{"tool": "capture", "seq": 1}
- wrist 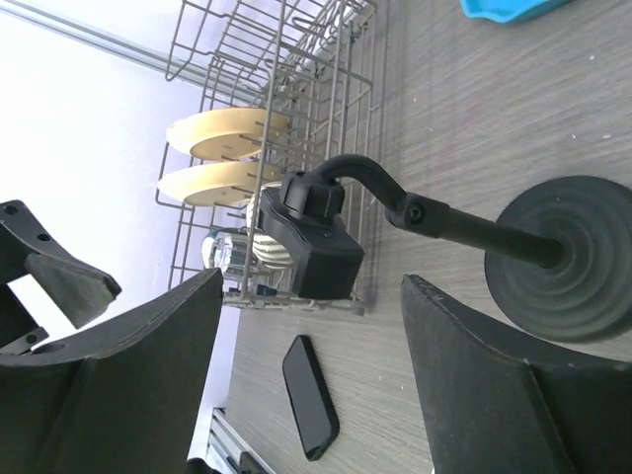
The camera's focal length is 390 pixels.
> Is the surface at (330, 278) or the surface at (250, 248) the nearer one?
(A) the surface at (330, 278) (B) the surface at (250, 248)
A
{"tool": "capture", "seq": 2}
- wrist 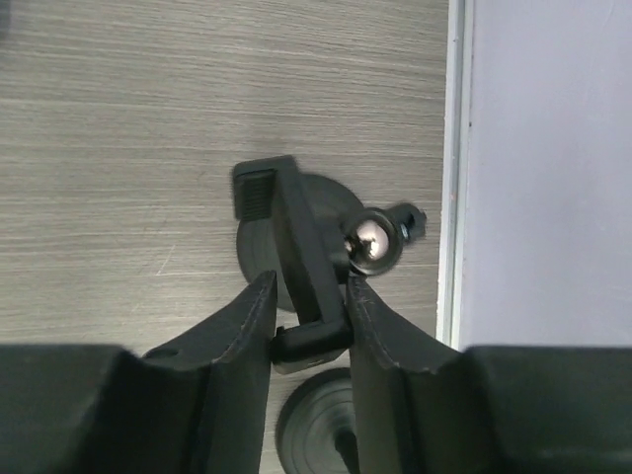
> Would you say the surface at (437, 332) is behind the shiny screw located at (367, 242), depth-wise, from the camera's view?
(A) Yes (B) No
A
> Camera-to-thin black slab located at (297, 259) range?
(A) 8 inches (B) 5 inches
B
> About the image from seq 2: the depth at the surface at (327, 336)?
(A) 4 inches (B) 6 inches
A
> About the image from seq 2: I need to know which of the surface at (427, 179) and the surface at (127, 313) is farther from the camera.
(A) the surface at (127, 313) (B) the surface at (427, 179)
B
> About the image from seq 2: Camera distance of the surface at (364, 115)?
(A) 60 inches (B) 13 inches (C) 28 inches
B
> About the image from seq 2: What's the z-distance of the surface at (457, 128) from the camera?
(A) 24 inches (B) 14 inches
B
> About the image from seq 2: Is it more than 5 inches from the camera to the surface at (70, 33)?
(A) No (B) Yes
B
